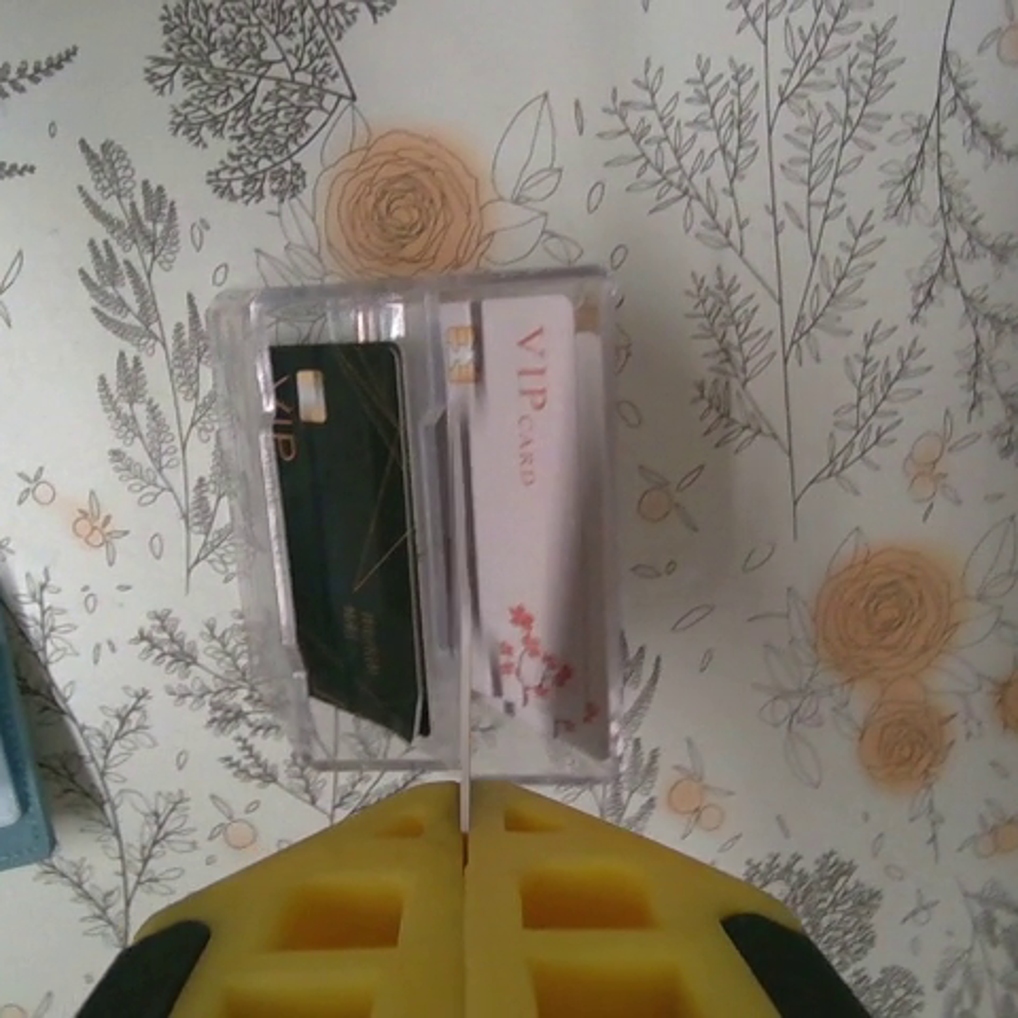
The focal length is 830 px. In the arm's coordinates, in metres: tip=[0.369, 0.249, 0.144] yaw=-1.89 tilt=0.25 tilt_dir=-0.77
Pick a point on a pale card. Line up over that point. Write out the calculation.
Pale card: pixel (535, 510)
Spot straight below the gripper: (412, 598)
Offset right in the picture ≈ 0.024 m
Offset up in the picture ≈ 0.020 m
Picture right, in the arm's axes = (cos(yaw), sin(yaw)) = (cos(-1.89), sin(-1.89)) = (-0.314, -0.949)
Picture up, in the arm's axes = (-sin(yaw), cos(yaw)) = (0.949, -0.314)
Move = offset right × picture right + offset up × picture up = 0.024 × (-0.314, -0.949) + 0.020 × (0.949, -0.314) = (0.011, -0.029) m
Target = tip + move = (0.369, 0.249) + (0.011, -0.029) = (0.380, 0.220) m
Distance to move = √(0.011² + (-0.029)²) = 0.031 m
Lined up already (within 0.02 m)? 0.031 ≥ 0.02, so no
